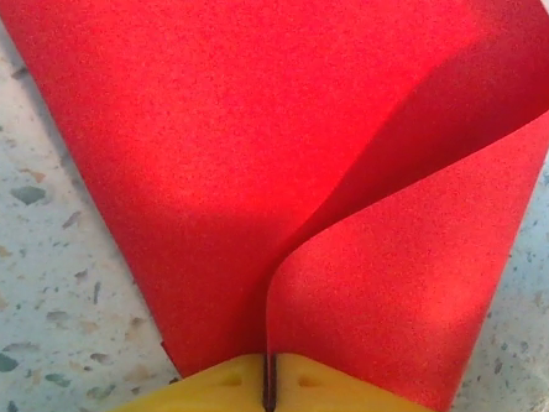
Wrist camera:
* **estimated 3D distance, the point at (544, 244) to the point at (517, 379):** 0.04 meters.
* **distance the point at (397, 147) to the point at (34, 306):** 0.07 meters.
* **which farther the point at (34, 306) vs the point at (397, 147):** The point at (397, 147).
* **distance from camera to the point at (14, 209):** 0.07 meters.
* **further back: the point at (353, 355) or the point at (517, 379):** The point at (517, 379).
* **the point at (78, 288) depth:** 0.08 meters.
